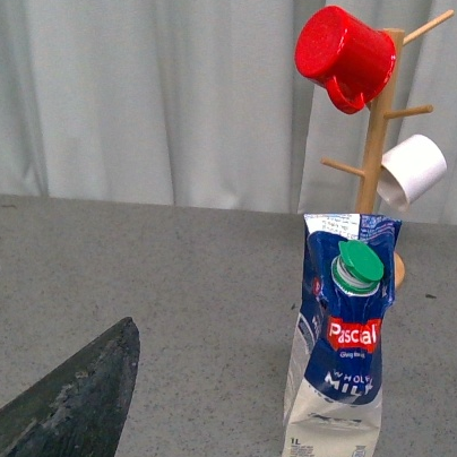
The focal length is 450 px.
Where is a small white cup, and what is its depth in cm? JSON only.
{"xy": [414, 165], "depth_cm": 51.2}
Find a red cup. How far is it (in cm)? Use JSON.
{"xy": [344, 55], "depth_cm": 39.2}
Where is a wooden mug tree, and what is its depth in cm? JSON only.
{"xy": [381, 114], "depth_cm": 47.4}
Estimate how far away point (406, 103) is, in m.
0.61
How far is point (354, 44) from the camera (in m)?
0.39
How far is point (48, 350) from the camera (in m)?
0.46
